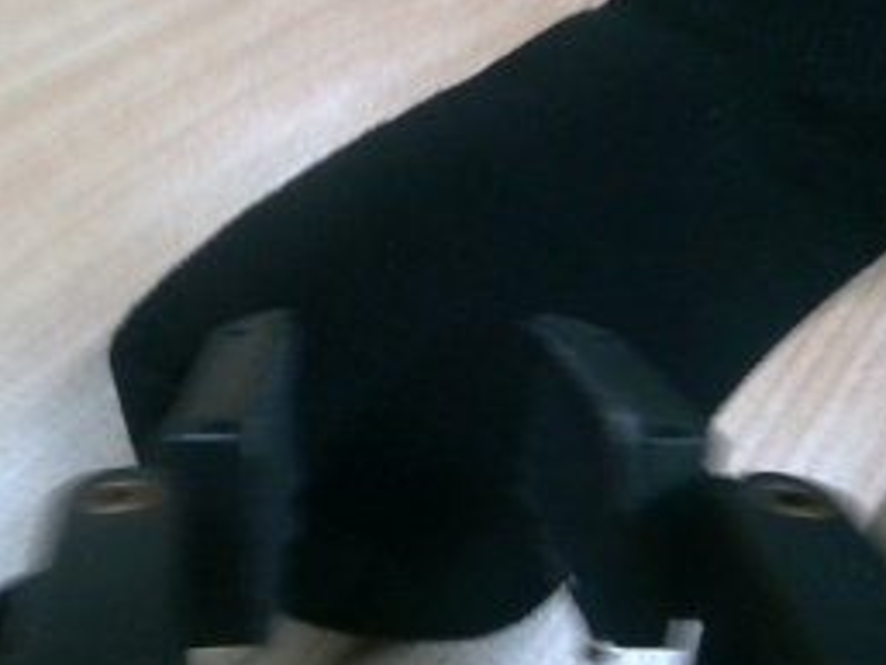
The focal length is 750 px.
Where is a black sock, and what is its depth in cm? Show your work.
Location: (660, 180)
Endpoints: (456, 91), (726, 390)
Size in the image = √((726 - 456)² + (390 - 91)²) = 403 px
Physical size ≈ 8.3 cm
Distance = focal length × physical size / size in the image = 750 × 8.3 / 403 = 15.4 cm
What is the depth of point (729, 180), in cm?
16.1
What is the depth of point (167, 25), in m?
0.17
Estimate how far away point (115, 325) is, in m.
0.14
